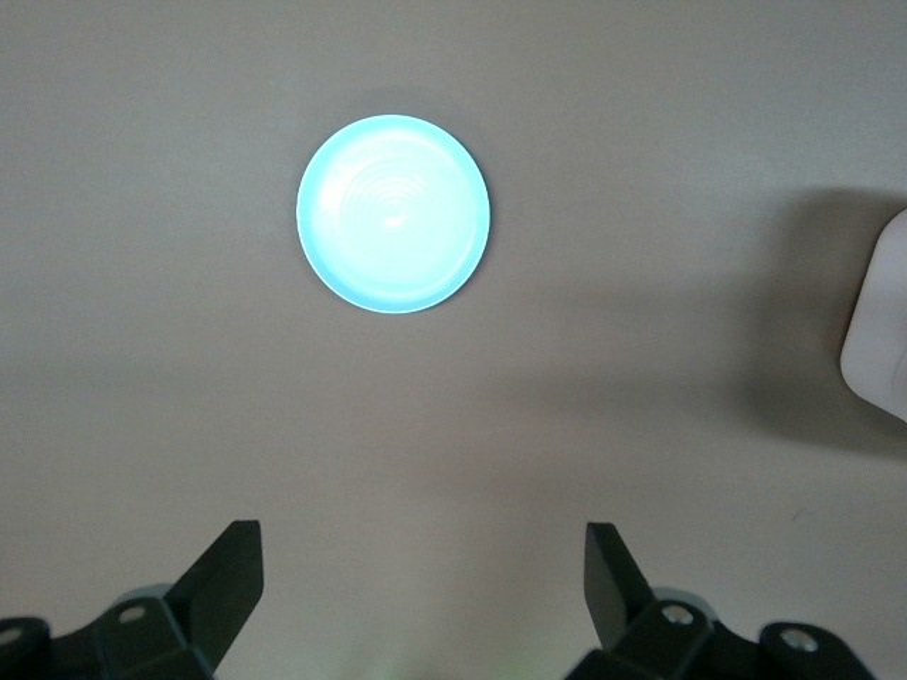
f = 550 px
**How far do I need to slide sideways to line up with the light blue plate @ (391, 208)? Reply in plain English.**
The arm's lateral step to align the jaws with the light blue plate is 2 in to the left.

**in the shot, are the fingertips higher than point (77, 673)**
Yes.

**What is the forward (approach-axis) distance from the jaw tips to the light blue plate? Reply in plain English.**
Depth-wise, along the approach, the light blue plate lies in front of the fingers by 15 in.

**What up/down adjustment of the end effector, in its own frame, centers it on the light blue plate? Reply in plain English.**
The vertical component of the light blue plate's offset from the gripper axis, in the wrist image, is 6 in up.

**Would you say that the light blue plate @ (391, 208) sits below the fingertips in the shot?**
No.

